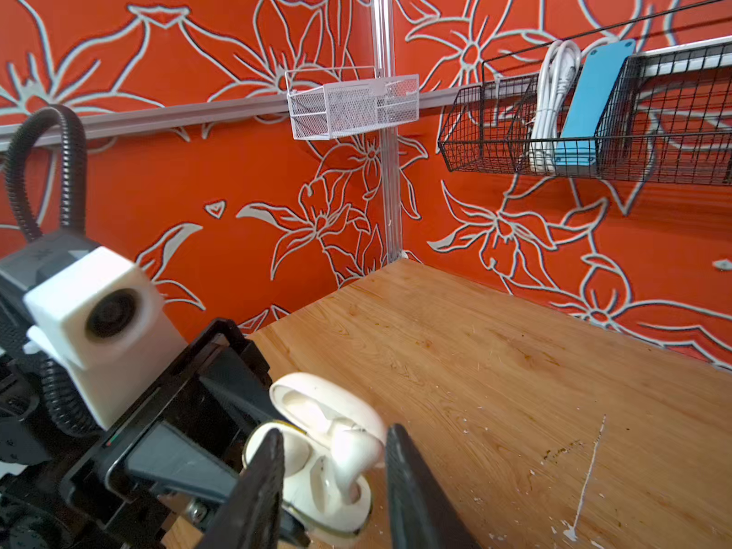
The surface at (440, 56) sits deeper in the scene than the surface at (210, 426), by 507 mm.
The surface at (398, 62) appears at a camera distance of 749 mm.
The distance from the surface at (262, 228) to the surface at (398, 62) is 501 mm.
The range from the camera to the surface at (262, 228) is 677 mm.
